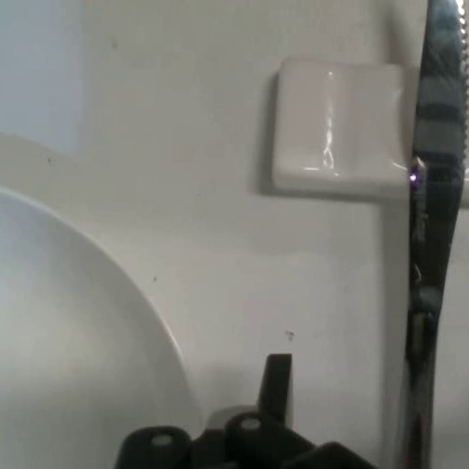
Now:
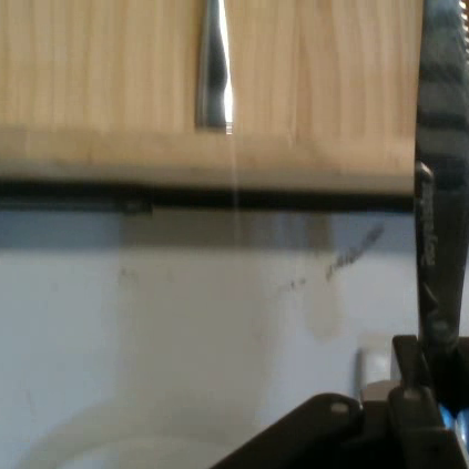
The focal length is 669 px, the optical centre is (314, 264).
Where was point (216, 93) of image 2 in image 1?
out of view
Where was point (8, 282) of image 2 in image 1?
out of view
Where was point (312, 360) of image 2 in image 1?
[203, 89]
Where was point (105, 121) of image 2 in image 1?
out of view
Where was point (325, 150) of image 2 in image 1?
out of view
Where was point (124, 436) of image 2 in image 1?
out of view
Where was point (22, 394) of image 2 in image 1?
out of view
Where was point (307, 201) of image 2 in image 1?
out of view
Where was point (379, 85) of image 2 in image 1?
out of view
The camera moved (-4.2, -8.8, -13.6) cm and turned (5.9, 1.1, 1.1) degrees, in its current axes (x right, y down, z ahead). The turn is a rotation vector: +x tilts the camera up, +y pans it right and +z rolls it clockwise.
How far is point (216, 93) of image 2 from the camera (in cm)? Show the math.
Match in image 1: out of view, so can't triangulate
Depth ~ 37.7 cm
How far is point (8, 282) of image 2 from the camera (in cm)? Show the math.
Match in image 1: out of view, so can't triangulate
Depth ~ 36.6 cm
